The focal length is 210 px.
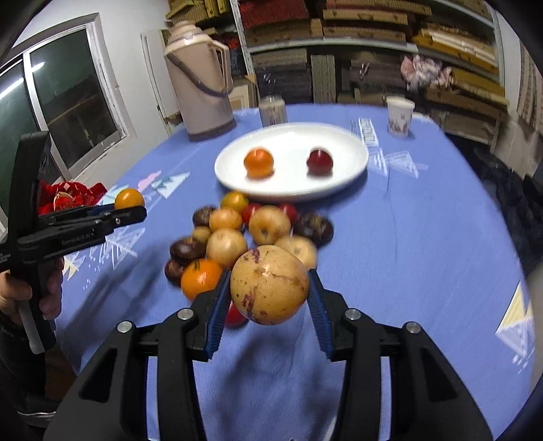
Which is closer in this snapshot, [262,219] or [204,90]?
[262,219]

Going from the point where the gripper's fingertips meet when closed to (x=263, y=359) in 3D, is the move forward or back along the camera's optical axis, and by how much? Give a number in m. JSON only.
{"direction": "forward", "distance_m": 0.020}

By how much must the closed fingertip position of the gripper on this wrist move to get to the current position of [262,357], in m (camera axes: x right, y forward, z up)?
(-0.006, 0.021, -0.077)

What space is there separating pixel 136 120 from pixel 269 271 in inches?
64.59

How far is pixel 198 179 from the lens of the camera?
0.385m

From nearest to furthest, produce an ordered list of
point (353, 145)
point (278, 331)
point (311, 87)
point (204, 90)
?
1. point (278, 331)
2. point (353, 145)
3. point (204, 90)
4. point (311, 87)

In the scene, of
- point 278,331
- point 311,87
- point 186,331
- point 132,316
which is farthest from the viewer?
point 311,87

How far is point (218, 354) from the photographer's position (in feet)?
0.513

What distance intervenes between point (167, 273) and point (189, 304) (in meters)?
0.044

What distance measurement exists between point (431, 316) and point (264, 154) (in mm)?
306

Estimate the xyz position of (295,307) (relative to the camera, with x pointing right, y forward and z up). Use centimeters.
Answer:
(1.4, 9.9, -4.3)

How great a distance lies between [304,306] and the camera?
179 mm

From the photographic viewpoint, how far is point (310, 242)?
201mm

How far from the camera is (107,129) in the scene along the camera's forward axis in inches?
41.73

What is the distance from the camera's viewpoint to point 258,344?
0.524ft

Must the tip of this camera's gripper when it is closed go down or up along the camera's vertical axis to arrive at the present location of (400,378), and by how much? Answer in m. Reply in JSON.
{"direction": "down", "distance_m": 0.016}

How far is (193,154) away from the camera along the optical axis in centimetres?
49.0

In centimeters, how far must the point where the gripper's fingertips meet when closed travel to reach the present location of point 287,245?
7.2

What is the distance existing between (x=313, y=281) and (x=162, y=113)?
176.6 centimetres

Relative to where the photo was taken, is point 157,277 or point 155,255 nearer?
point 157,277

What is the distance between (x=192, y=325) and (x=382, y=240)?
0.706 ft

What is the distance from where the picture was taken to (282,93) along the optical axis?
1287mm

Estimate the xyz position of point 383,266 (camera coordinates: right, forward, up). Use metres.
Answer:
(0.120, 0.190, -0.045)

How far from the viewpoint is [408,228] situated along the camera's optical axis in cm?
21.5

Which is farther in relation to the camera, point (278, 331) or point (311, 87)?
point (311, 87)

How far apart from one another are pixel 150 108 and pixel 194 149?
121.3 cm

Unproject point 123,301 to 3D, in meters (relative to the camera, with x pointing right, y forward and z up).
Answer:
(-0.187, 0.208, -0.101)
